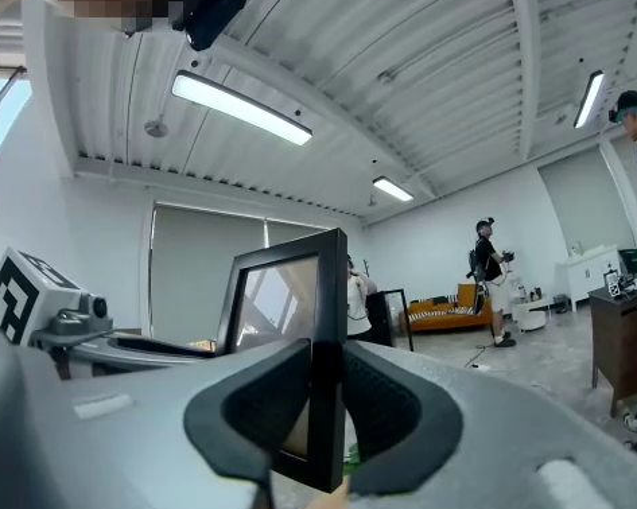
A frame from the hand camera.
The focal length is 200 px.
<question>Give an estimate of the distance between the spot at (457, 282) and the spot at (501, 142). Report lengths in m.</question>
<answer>~2.675 meters.</answer>
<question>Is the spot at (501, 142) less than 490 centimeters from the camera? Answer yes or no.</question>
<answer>Yes.</answer>
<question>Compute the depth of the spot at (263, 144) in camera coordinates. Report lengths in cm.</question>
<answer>~208.8 centimeters.</answer>
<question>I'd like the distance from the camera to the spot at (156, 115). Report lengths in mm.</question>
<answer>~1350 millimeters.</answer>
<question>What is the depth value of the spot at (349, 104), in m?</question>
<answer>~1.648 meters.</answer>
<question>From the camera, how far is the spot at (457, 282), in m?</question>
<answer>~3.554 meters.</answer>
